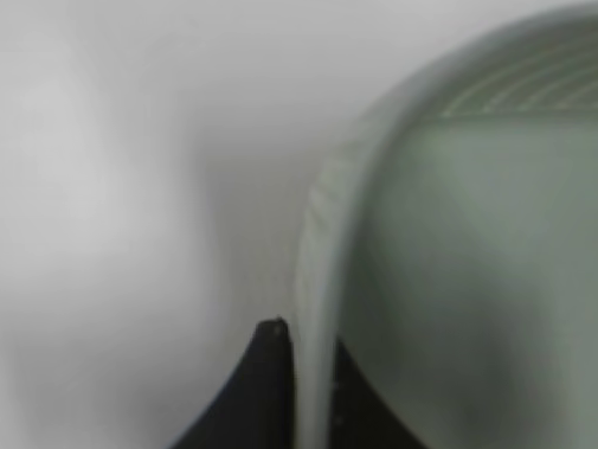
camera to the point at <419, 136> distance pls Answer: Around 6.1 in.
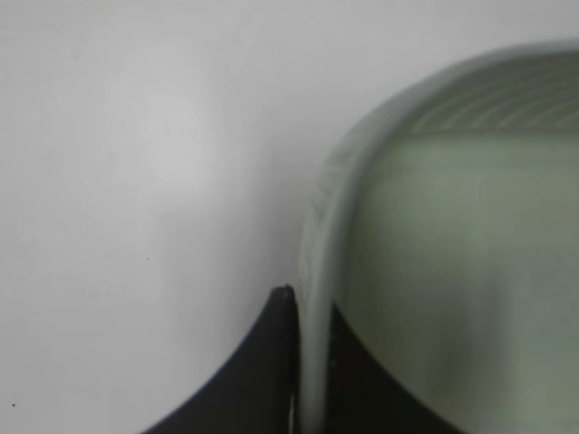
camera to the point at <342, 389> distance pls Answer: Around 2.9 in.
